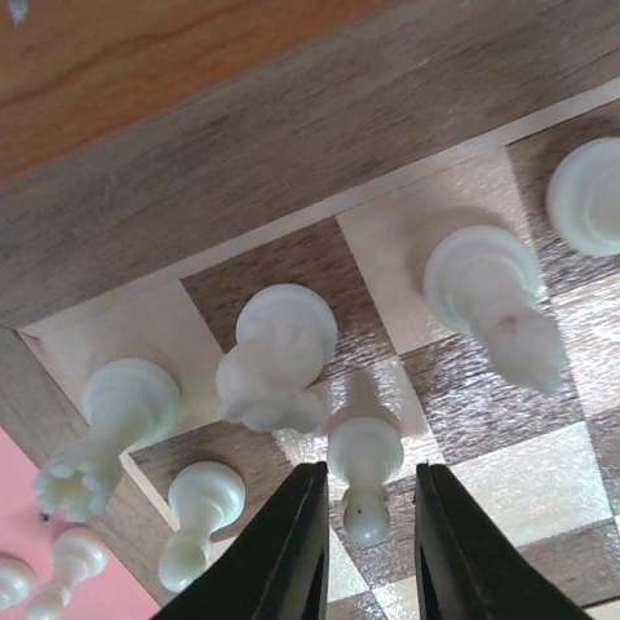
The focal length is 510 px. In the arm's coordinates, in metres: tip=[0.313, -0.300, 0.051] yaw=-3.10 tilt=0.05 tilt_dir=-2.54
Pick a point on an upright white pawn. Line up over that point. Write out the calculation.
Upright white pawn: pixel (364, 459)
Where the gripper would land: (373, 494)
Offset right in the picture: about -0.002 m
Offset up in the picture: about 0.005 m
Picture right, in the arm's axes = (cos(yaw), sin(yaw)) = (cos(-3.10), sin(-3.10)) = (-0.999, -0.042)
Picture up, in the arm's axes = (-sin(yaw), cos(yaw)) = (0.042, -0.999)
Move = offset right * picture right + offset up * picture up = -0.002 * (-0.999, -0.042) + 0.005 * (0.042, -0.999) = (0.002, -0.005) m
New position = tip + move = (0.313, -0.300) + (0.002, -0.005) = (0.315, -0.305) m
Length of the move = sqrt(0.002^2 + (-0.005)^2) = 0.005 m
Lined up to begin with (within 0.02 m)? 0.005 < 0.02, so yes
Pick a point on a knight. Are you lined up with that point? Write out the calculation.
Knight: pixel (275, 362)
Where the gripper would land: (373, 494)
Offset right in the picture: about -0.015 m
Offset up in the picture: about 0.034 m
Picture right, in the arm's axes = (cos(yaw), sin(yaw)) = (cos(-3.10), sin(-3.10)) = (-0.999, -0.042)
Picture up, in the arm's axes = (-sin(yaw), cos(yaw)) = (0.042, -0.999)
Move = offset right * picture right + offset up * picture up = -0.015 * (-0.999, -0.042) + 0.034 * (0.042, -0.999) = (0.016, -0.033) m
New position = tip + move = (0.313, -0.300) + (0.016, -0.033) = (0.329, -0.333) m
Length of the move = sqrt(0.016^2 + (-0.033)^2) = 0.037 m
Lined up (within 0.02 m)? 0.037 >= 0.02, so no
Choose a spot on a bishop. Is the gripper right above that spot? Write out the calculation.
Bishop: pixel (491, 295)
Where the gripper would land: (373, 494)
Offset right in the picture: about 0.017 m
Offset up in the picture: about 0.043 m
Picture right, in the arm's axes = (cos(yaw), sin(yaw)) = (cos(-3.10), sin(-3.10)) = (-0.999, -0.042)
Picture up, in the arm's axes = (-sin(yaw), cos(yaw)) = (0.042, -0.999)
Move = offset right * picture right + offset up * picture up = 0.017 * (-0.999, -0.042) + 0.043 * (0.042, -0.999) = (-0.015, -0.044) m
New position = tip + move = (0.313, -0.300) + (-0.015, -0.044) = (0.298, -0.344) m
Length of the move = sqrt((-0.015)^2 + (-0.044)^2) = 0.046 m
Lined up (within 0.02 m)? 0.046 >= 0.02, so no
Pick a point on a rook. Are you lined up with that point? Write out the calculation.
Rook: pixel (110, 416)
Where the gripper would land: (373, 494)
Offset right in the picture: about -0.046 m
Offset up in the picture: about 0.019 m
Picture right, in the arm's axes = (cos(yaw), sin(yaw)) = (cos(-3.10), sin(-3.10)) = (-0.999, -0.042)
Picture up, in the arm's axes = (-sin(yaw), cos(yaw)) = (0.042, -0.999)
Move = offset right * picture right + offset up * picture up = -0.046 * (-0.999, -0.042) + 0.019 * (0.042, -0.999) = (0.047, -0.017) m
New position = tip + move = (0.313, -0.300) + (0.047, -0.017) = (0.360, -0.317) m
Length of the move = sqrt(0.047^2 + (-0.017)^2) = 0.050 m
Lined up (within 0.02 m)? 0.050 >= 0.02, so no
